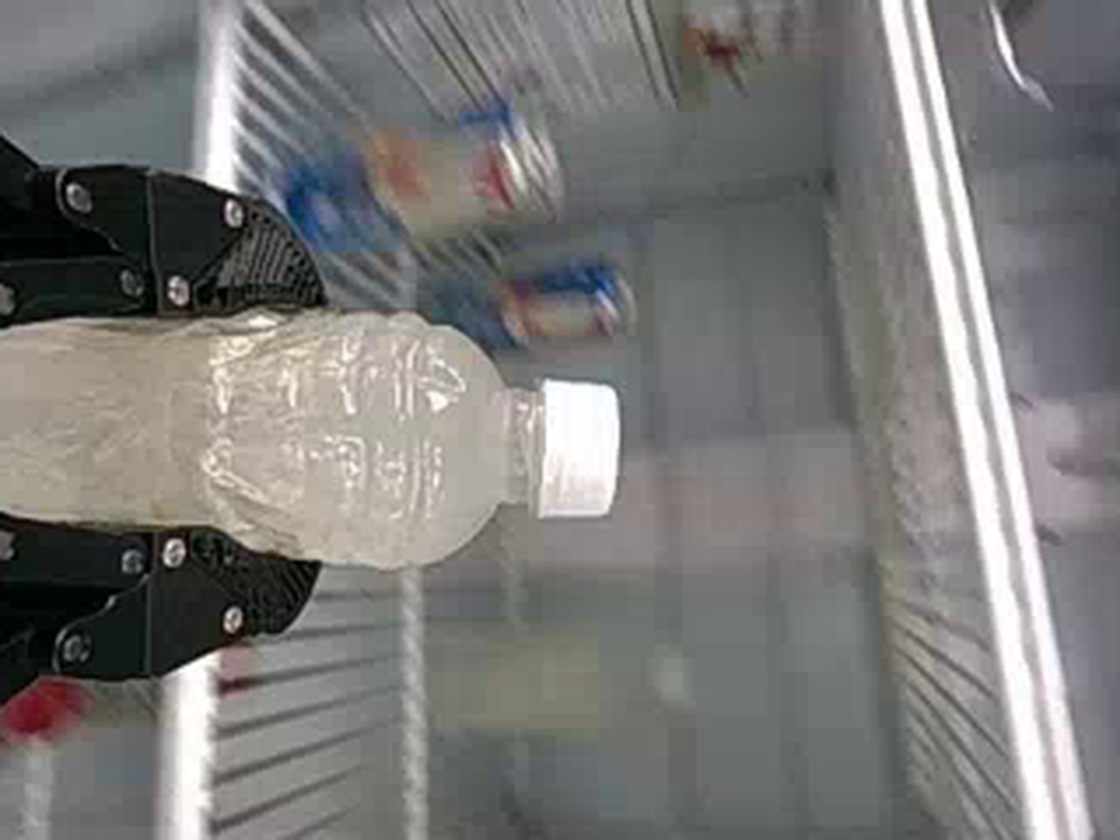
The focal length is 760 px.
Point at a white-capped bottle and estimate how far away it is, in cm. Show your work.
Position in the image: (327, 432)
Edge pixels: (272, 547), (281, 316)
Size in pixels = √((281 - 272)² + (547 - 316)²) = 231 px
Real size ≈ 4.6 cm
Distance = focal length × real size / size in pixels = 760 × 4.6 / 231 = 15.1 cm
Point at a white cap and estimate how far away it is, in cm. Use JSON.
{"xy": [579, 453], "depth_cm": 16.5}
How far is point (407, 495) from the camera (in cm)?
15.2
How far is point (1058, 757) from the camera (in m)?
0.198
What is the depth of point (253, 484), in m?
0.143
